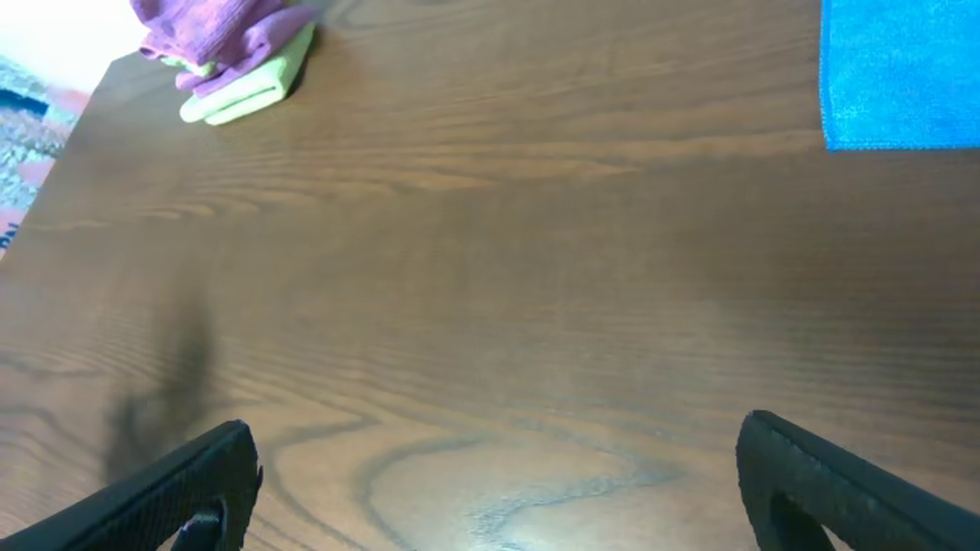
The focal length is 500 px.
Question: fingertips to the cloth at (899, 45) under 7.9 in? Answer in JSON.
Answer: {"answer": false}

